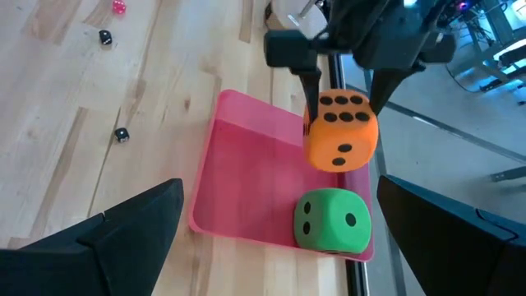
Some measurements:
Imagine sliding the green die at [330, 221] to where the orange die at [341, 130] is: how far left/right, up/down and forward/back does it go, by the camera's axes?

Right by 0.2 in / up by 4.4 in / back by 1.2 in.

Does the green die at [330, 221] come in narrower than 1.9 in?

No.

